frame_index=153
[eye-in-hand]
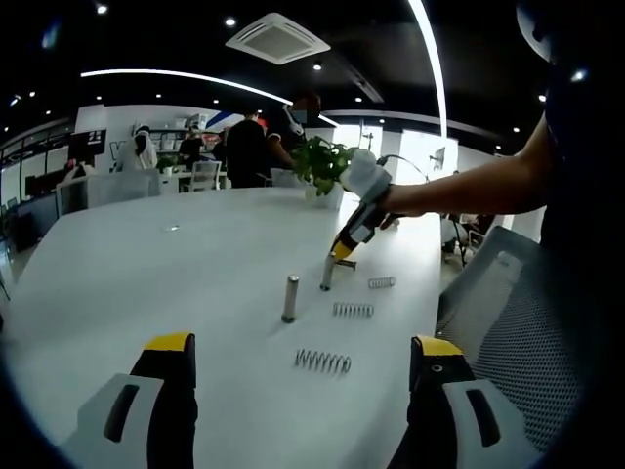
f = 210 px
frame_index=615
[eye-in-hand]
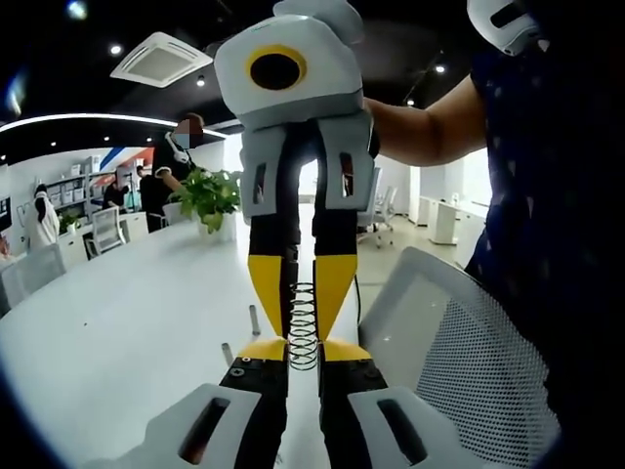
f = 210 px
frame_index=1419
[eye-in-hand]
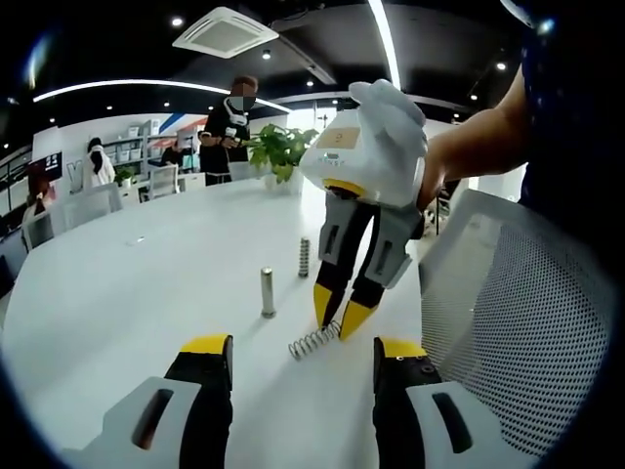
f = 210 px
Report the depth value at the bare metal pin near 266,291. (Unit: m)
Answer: 0.20
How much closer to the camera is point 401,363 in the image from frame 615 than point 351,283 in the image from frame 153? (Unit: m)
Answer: 0.12
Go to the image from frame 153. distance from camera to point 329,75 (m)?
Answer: 3.38
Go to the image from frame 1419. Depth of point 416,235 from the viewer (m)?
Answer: 0.15
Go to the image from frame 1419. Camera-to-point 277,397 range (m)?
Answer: 0.13
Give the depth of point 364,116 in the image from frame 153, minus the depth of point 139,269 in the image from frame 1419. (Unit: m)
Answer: 5.00
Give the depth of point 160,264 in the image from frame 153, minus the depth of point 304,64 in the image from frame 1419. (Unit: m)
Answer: -2.92
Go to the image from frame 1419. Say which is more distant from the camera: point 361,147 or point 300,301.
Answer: point 300,301
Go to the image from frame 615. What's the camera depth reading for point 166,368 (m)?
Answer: 0.22
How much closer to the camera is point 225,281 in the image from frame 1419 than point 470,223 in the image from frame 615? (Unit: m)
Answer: 2.15
